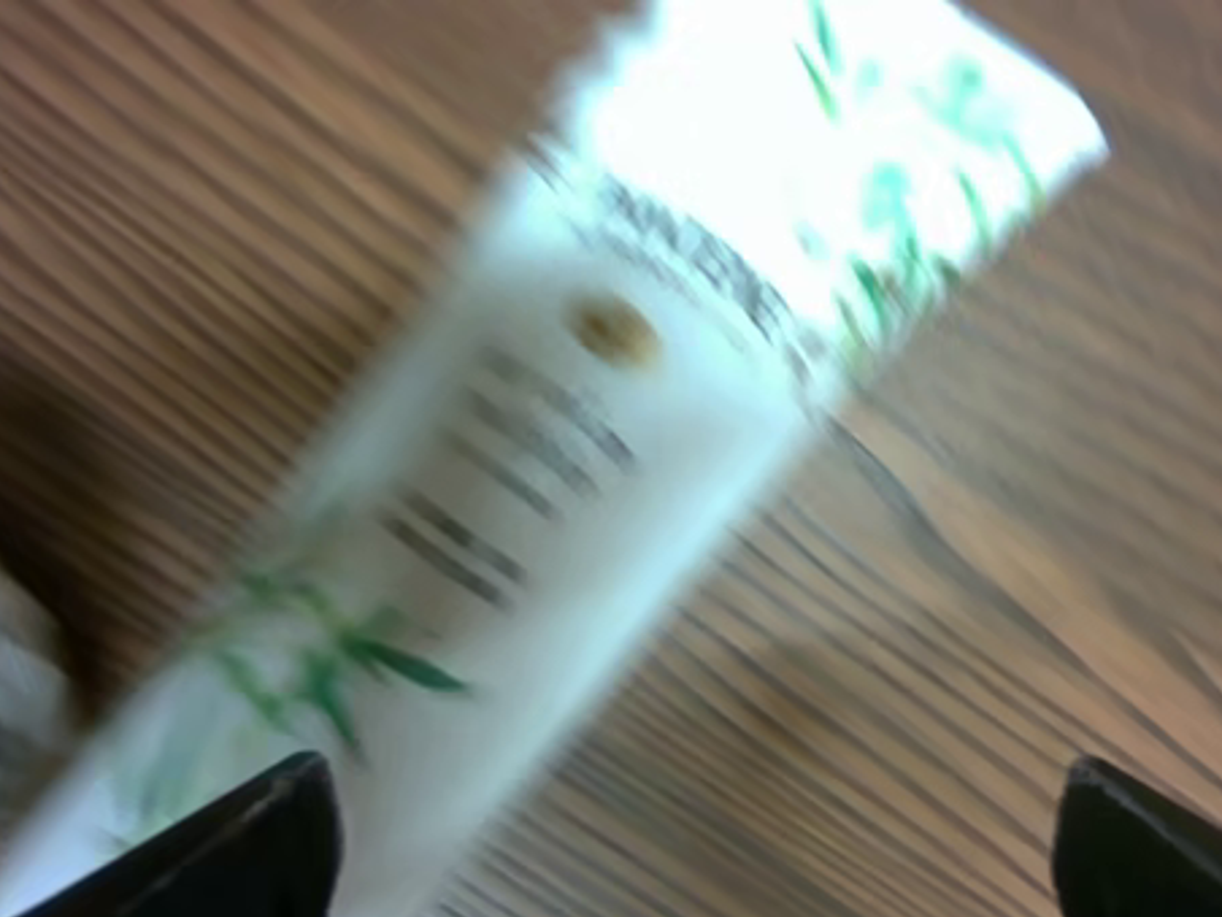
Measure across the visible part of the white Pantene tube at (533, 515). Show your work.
Actual size ≈ 6.2 cm
Edge pixels: (374, 375), (654, 622)
Apparent size = √((654 - 374)² + (622 - 375)²) = 373 px
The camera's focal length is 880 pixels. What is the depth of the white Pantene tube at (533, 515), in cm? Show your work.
Distance = focal length × actual size / apparent size = 880 × 6.2 / 373 = 14.6 cm
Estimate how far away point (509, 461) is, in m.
0.147
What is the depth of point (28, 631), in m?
0.130
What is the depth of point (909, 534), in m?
0.154
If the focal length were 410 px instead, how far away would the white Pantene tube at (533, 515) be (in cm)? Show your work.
Distance = focal length × actual size / apparent size = 410 × 6.2 / 373 = 6.8 cm
